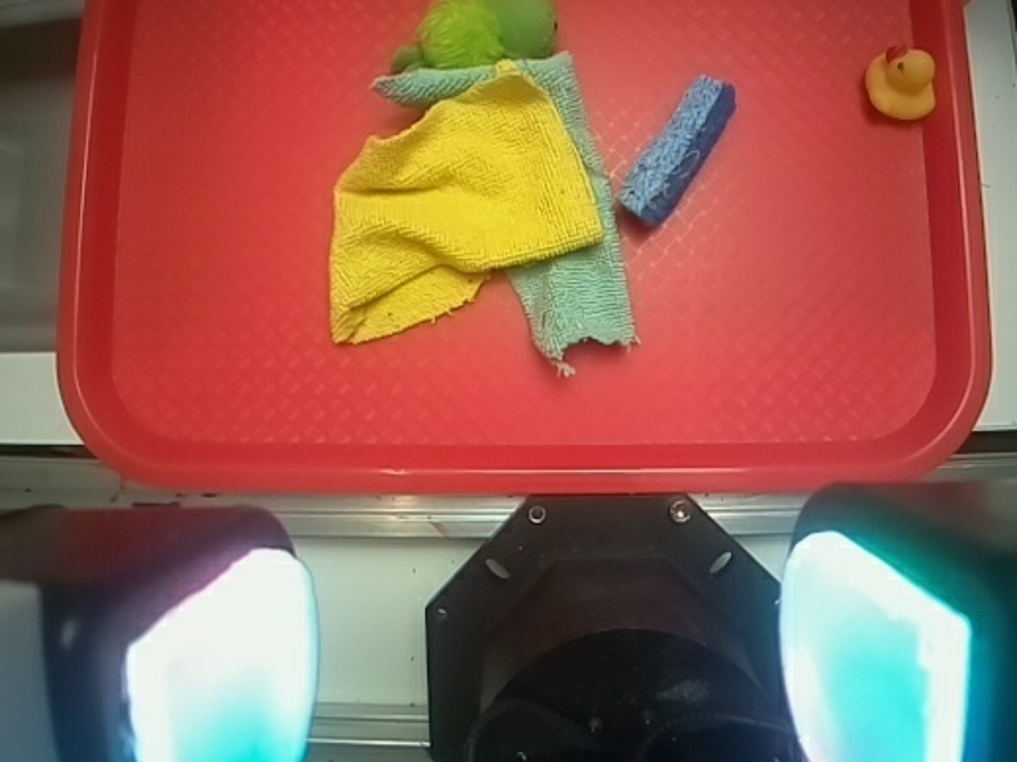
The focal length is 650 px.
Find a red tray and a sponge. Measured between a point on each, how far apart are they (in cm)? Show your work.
Red tray: pixel (520, 435), depth: about 27.9 cm
Sponge: pixel (677, 151), depth: about 26.8 cm
Difference in the image plane: about 13.7 cm
Depth difference = 27.9 - 26.8 = 1.1 cm
Distance = sqrt(difference in the image plane^2 + depth difference^2) = sqrt(13.7^2 + 1.1^2) = 13.7 cm
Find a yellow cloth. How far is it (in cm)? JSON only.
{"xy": [455, 198], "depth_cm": 27.8}
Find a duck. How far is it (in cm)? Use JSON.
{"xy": [902, 83], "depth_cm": 27.5}
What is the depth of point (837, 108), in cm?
29.1
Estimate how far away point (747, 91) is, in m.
0.292
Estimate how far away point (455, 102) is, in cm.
27.2
